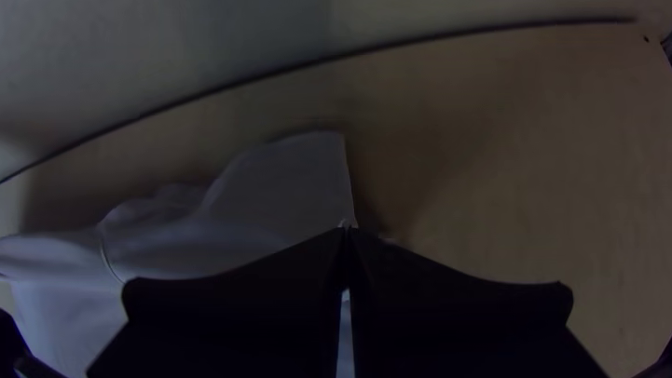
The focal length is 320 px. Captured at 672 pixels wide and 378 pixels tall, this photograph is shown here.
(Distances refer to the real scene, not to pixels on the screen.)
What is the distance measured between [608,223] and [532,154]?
0.258 feet

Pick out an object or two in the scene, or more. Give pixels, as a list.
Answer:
- t-shirt (293, 174)

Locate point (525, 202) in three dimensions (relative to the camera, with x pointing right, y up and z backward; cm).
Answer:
(12.0, -1.2, -18.0)

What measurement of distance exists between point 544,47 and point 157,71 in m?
0.32

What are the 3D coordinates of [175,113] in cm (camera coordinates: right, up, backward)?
(-14.5, 6.5, -25.7)

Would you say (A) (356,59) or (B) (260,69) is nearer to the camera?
(A) (356,59)

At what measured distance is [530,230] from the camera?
0.577 ft

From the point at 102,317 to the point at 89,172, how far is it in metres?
0.16

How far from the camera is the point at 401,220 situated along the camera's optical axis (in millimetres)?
197

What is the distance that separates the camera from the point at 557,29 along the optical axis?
0.622 ft

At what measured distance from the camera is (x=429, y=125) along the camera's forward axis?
203 millimetres

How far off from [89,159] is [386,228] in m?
0.32

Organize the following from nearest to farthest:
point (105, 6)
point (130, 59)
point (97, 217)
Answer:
point (105, 6), point (130, 59), point (97, 217)

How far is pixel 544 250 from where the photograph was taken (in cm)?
17.1

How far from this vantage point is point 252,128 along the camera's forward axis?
23.4 cm

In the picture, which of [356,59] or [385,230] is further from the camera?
[356,59]

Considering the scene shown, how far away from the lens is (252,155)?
0.21 m

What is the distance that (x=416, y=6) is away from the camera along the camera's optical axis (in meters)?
0.20
